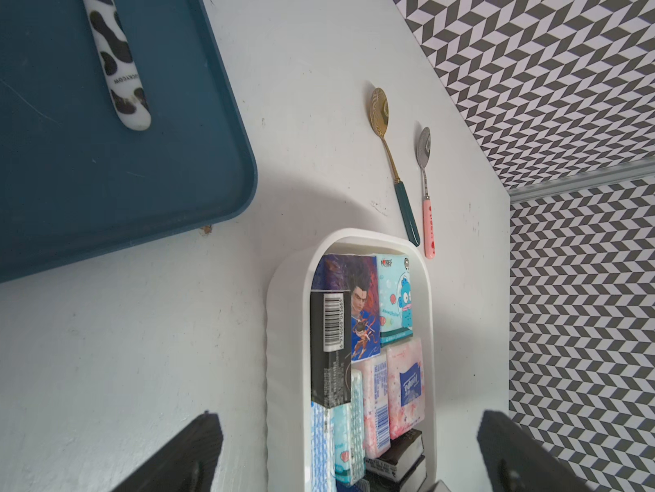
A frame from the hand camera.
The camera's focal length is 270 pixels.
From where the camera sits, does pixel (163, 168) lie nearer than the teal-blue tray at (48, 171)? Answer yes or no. no
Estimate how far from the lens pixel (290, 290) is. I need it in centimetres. 18.8 cm
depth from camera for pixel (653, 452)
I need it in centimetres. 53.9 cm
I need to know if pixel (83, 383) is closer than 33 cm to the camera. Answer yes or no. yes
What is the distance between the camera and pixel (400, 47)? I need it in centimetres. 41.4 cm
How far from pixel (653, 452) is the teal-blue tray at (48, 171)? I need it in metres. 1.016 m
